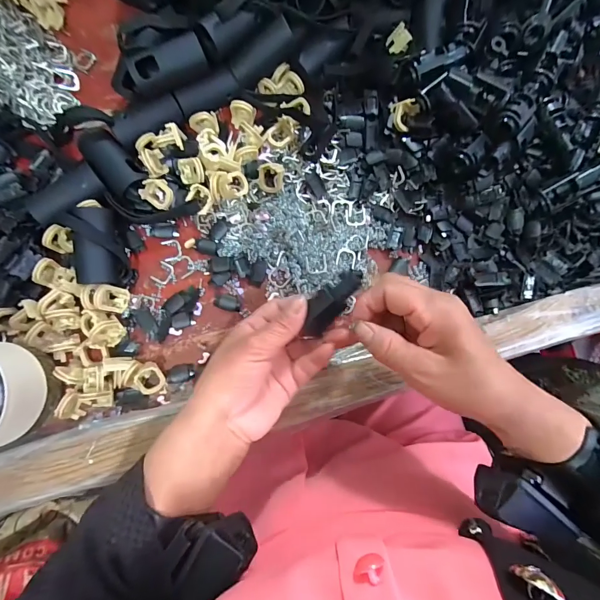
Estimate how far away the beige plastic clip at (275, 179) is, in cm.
31.3
